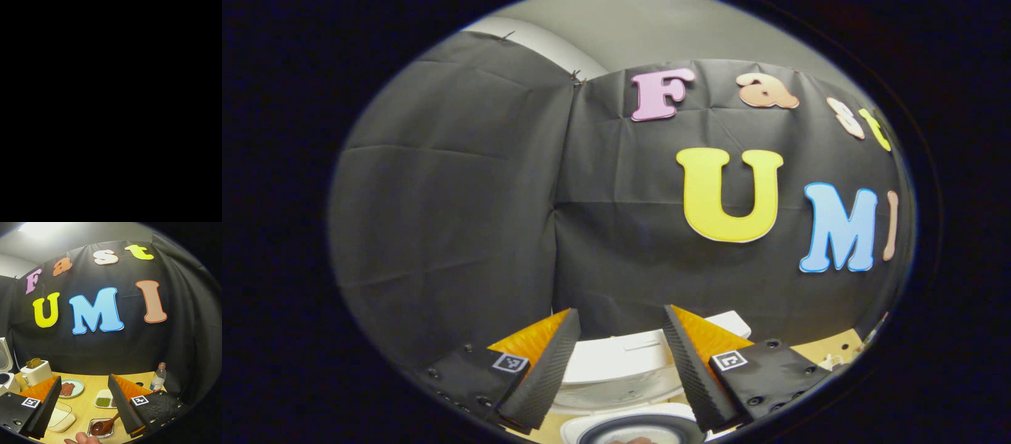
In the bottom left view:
Operator: What's the range from the camera to the toaster at (36, 373), in centimeters?
Robot: 42.5
Operator: distance from camera to the spot at (63, 270), in centimeters?
Robot: 62.1
Operator: What's the range from the camera to the spot at (19, 379), in centimeters?
Robot: 43.5
Operator: Depth reading at the spot at (154, 278), in centimeters?
Robot: 52.3
Operator: From this vantage point, how far off is the spot at (164, 306), in centimeters?
Robot: 52.9
Operator: In this picture, how far from the camera is the spot at (132, 284), in centimeters?
Robot: 54.9
Operator: Need depth of the spot at (119, 362) from the camera. Report lengths in centimeters.
Robot: 60.6
Operator: the camera and the spot at (40, 314) more than 38 cm apart?
Robot: yes
